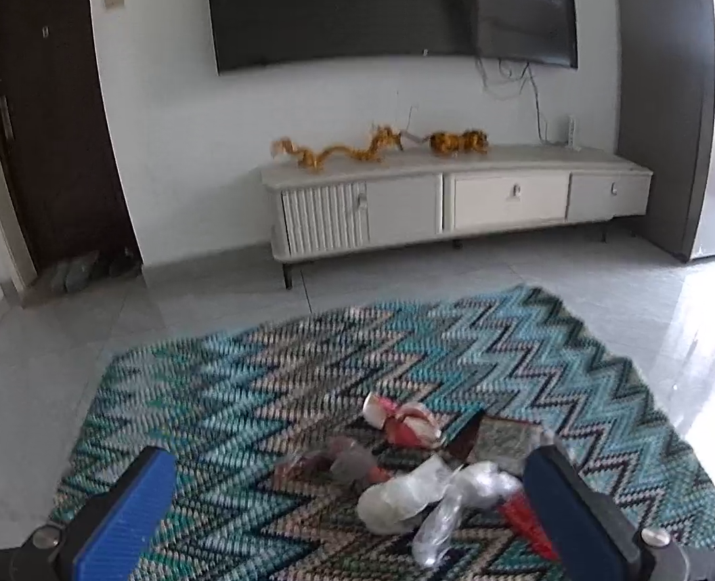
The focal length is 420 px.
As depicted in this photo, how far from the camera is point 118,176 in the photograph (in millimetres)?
1463

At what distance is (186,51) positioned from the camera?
1293 mm

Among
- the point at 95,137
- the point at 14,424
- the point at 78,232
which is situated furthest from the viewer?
the point at 78,232

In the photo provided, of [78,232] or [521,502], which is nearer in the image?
[521,502]

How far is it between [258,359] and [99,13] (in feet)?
5.361

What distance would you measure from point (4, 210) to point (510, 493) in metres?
2.701

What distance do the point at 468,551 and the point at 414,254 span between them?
1522 mm

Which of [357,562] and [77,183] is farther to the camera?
[77,183]

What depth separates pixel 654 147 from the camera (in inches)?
63.87

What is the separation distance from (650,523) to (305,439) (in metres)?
0.302

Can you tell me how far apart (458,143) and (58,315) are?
1897 mm

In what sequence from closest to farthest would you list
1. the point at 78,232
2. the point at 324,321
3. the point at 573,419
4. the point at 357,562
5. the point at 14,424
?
the point at 357,562
the point at 573,419
the point at 324,321
the point at 14,424
the point at 78,232

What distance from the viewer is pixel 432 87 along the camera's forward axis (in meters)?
1.569

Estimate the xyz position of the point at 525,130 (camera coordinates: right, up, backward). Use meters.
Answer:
(0.785, 0.766, -1.750)

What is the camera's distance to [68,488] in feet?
0.947

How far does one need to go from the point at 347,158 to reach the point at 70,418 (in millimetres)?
1331

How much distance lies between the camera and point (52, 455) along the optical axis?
2.902ft

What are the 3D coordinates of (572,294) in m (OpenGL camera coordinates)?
(0.794, -0.003, -1.395)

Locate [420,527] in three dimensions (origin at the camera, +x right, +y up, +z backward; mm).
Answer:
(43, -157, -242)

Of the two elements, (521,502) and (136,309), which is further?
(136,309)

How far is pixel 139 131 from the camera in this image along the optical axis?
1394mm

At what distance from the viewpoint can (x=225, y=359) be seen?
441 millimetres

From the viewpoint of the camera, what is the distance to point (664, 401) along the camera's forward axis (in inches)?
35.38
